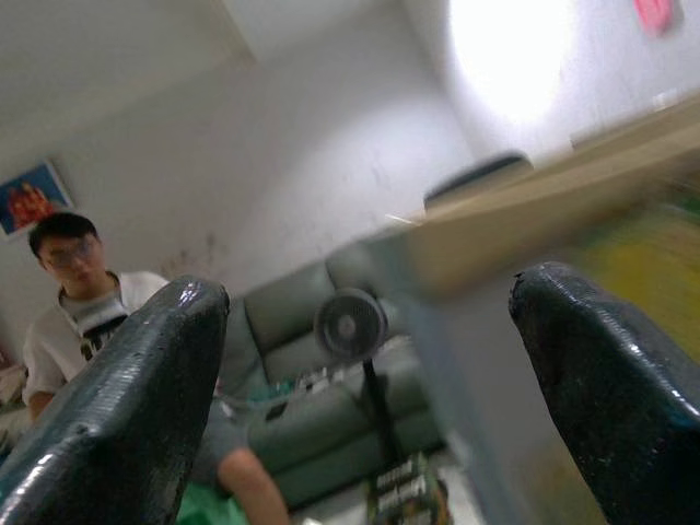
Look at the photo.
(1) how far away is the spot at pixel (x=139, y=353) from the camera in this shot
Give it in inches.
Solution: 2.6 in.
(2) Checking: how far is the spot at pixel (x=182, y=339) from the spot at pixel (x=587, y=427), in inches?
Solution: 2.7 in.
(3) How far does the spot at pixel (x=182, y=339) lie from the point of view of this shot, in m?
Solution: 0.072 m.
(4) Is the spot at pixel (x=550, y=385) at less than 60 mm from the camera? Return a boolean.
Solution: False
